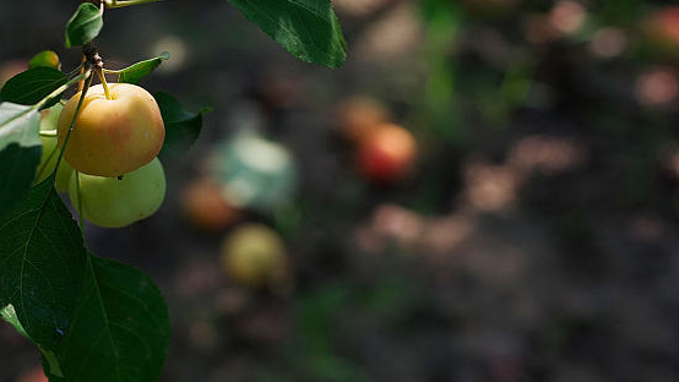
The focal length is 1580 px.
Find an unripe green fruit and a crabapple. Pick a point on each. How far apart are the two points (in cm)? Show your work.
Unripe green fruit: pixel (119, 195), depth ≈ 49.0 cm
Crabapple: pixel (112, 130), depth ≈ 45.2 cm
Difference in the image plane ≈ 2.2 cm
Depth difference = 49.0 - 45.2 = 3.8 cm
Distance = √(difference in the image plane² + depth difference²) = √(2.2² + 3.8²) = 4.4 cm
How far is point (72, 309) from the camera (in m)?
0.460
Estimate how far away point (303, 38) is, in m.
0.477
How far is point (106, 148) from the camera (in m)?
0.453
